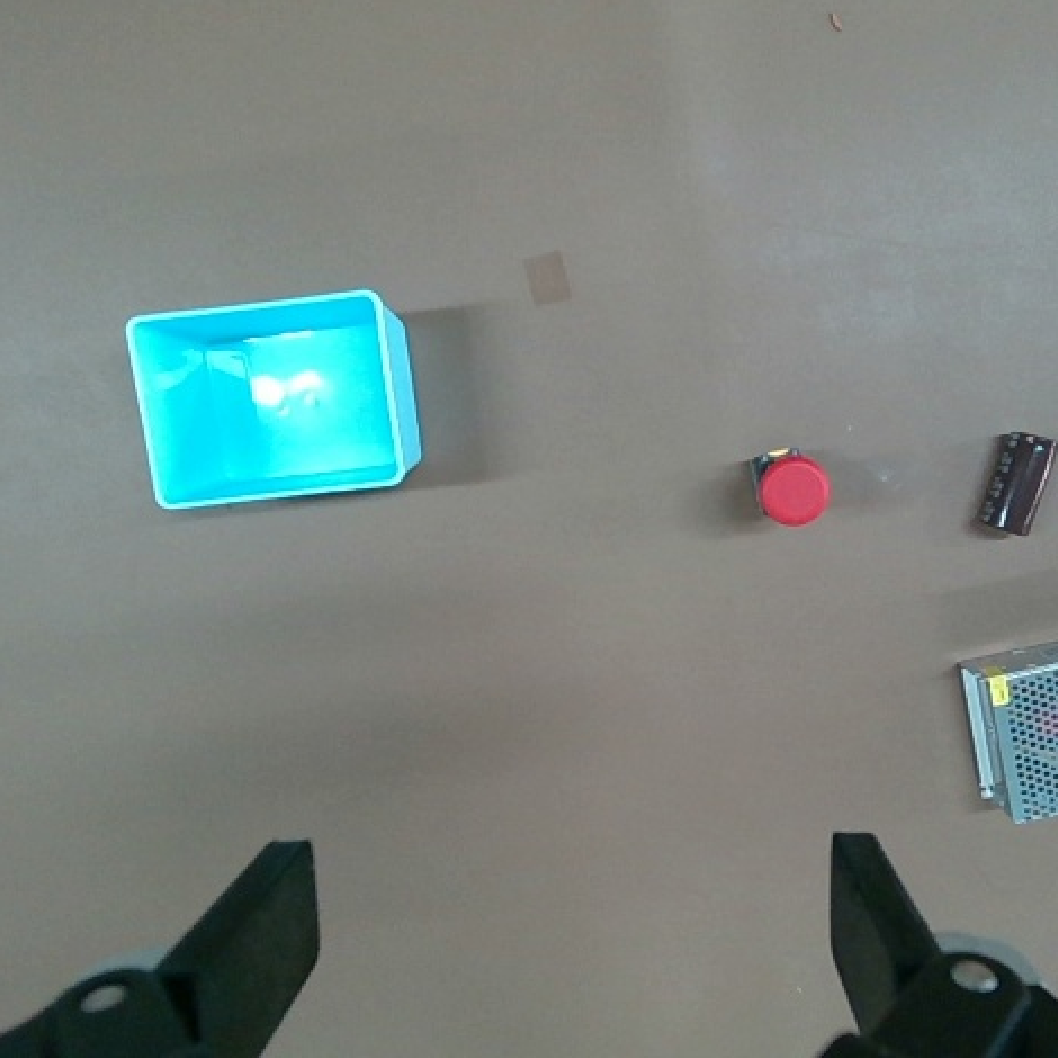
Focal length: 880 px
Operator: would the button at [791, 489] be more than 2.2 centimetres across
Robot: yep
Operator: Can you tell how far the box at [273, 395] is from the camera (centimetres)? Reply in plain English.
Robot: The distance from the camera to the box at [273, 395] is 55.4 centimetres.
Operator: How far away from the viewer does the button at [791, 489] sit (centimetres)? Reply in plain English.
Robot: The button at [791, 489] appears at a camera distance of 48.2 centimetres.
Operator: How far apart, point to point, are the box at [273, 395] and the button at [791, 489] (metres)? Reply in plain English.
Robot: A straight line from the box at [273, 395] to the button at [791, 489] would be 0.330 metres long.
